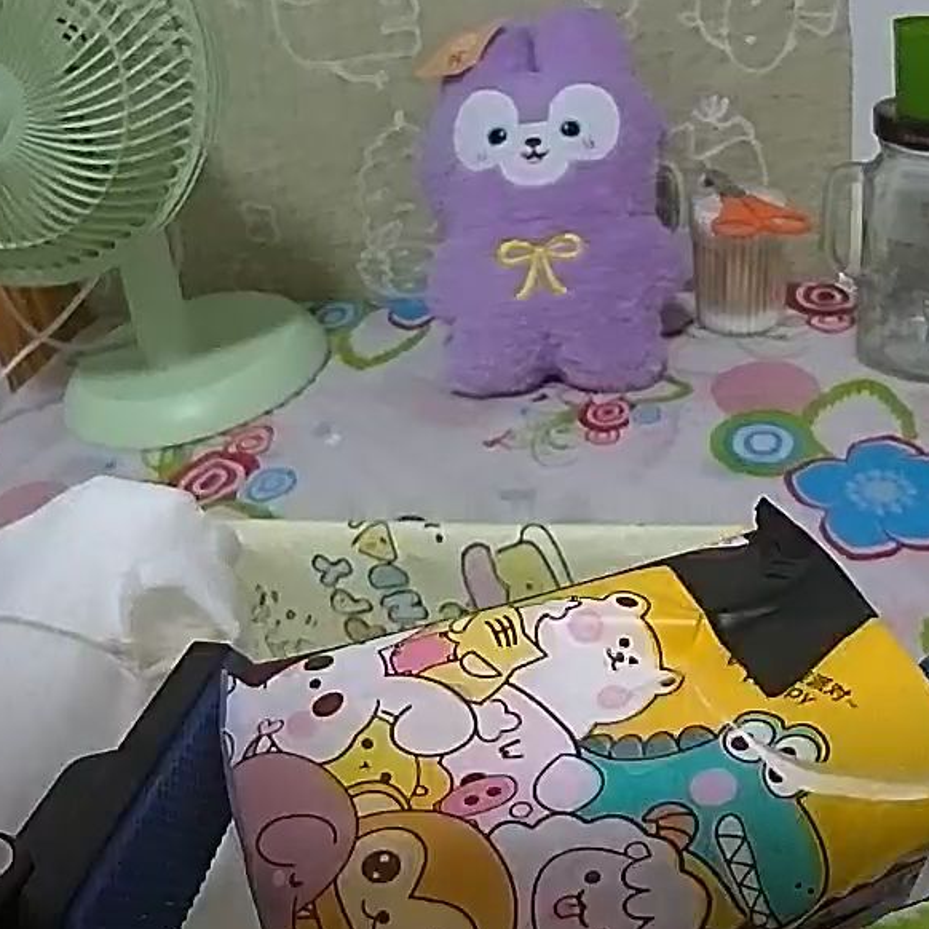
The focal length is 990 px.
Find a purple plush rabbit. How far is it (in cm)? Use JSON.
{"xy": [559, 265], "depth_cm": 50.0}
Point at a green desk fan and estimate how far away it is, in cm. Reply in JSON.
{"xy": [18, 64], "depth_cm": 36.9}
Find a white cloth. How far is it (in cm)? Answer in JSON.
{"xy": [35, 661], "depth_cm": 12.0}
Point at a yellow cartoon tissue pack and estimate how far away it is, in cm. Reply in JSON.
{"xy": [524, 827], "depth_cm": 8.6}
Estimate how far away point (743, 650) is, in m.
0.10
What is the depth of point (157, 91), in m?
0.40
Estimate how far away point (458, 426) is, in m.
0.51
